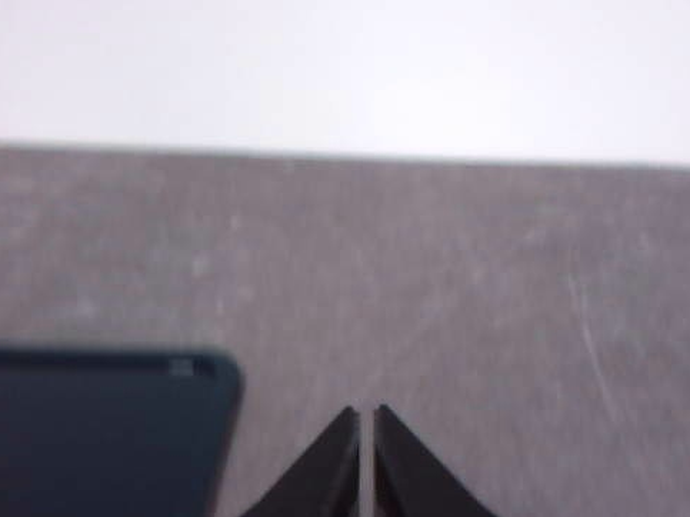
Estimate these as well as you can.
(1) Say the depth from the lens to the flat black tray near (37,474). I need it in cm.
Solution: Somewhere near 29.3 centimetres.
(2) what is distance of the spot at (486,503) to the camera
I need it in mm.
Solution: About 293 millimetres from the camera.
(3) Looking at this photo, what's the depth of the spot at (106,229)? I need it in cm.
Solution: Roughly 54.2 centimetres.
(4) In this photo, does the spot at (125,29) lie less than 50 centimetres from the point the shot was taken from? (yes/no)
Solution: No
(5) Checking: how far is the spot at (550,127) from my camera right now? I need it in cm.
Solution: That's 72.0 centimetres.
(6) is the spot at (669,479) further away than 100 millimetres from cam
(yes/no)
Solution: Yes
